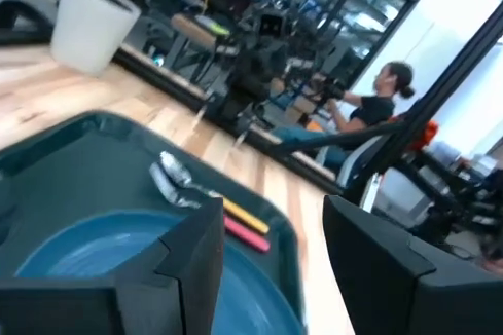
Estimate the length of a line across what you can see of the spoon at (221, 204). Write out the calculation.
Actual size: about 18.3 cm
Edge pixels: (160, 159), (261, 233)
Apparent size = sqrt((261 - 160)^2 + (233 - 159)^2) = 125 px
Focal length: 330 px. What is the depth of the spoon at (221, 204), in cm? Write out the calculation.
Depth = focal length * actual size / apparent size = 330 * 18.3 / 125 = 48.3 cm
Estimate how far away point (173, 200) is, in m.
0.440
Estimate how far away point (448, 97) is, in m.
0.728
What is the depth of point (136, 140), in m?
0.513
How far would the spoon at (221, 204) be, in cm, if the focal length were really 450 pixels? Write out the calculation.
Depth = focal length * actual size / apparent size = 450 * 18.3 / 125 = 65.9 cm
